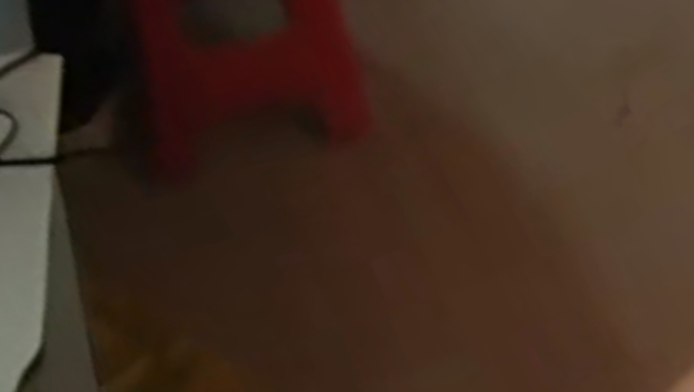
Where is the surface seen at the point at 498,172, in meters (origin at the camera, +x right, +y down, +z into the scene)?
(0.288, -0.045, 2.131)

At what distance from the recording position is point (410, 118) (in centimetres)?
208.0

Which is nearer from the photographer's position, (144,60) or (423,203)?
(144,60)

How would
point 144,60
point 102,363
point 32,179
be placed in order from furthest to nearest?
point 144,60, point 102,363, point 32,179

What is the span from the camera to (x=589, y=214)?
2.194 m

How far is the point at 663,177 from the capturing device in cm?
223.3

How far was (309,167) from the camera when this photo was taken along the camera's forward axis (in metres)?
2.083

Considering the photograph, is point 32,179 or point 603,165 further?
point 603,165

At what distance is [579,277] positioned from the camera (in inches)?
86.35

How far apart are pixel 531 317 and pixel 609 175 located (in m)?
0.315

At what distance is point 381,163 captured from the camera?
209.7cm

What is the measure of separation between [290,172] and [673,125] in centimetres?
76.5

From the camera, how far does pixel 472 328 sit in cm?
219.6

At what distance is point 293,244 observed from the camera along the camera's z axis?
2075 millimetres

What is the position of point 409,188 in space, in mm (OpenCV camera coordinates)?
(116, -14, 2091)

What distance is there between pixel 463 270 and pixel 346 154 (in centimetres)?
32.0

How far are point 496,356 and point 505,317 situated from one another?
0.281ft

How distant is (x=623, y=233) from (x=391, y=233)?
0.483 meters

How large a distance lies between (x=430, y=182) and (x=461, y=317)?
284 mm

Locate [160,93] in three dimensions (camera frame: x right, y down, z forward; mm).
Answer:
(-323, -177, 1969)

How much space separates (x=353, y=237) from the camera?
2.092 m

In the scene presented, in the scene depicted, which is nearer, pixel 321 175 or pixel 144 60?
pixel 144 60

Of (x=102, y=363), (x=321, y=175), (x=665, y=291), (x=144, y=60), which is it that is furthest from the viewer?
(x=665, y=291)
